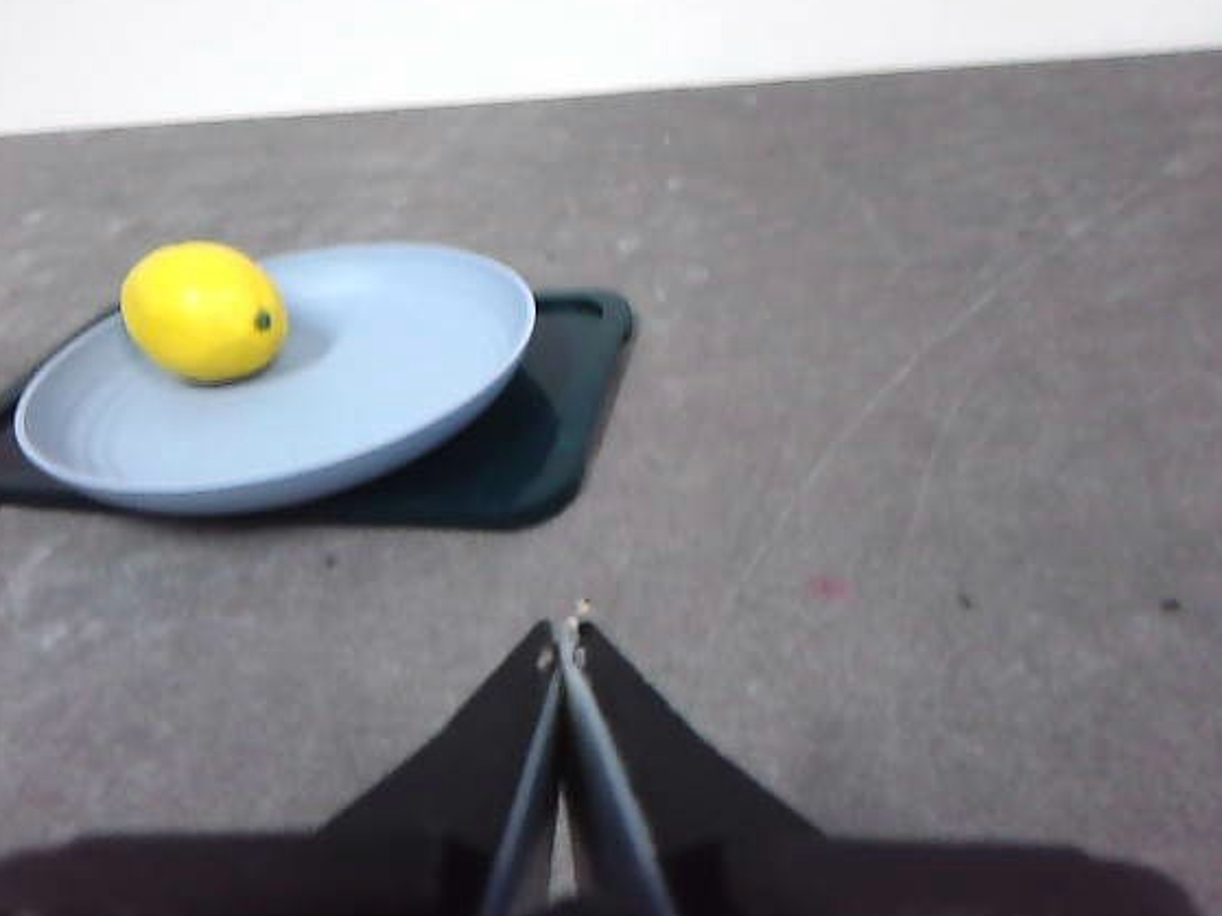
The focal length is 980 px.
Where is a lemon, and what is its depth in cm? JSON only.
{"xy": [200, 304], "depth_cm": 38.5}
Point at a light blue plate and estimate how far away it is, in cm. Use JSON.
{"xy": [407, 333], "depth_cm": 42.8}
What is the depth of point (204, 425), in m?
0.39
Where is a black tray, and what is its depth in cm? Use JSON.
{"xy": [514, 464], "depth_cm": 34.8}
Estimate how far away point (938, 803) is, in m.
0.23
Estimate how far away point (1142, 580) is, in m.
0.28
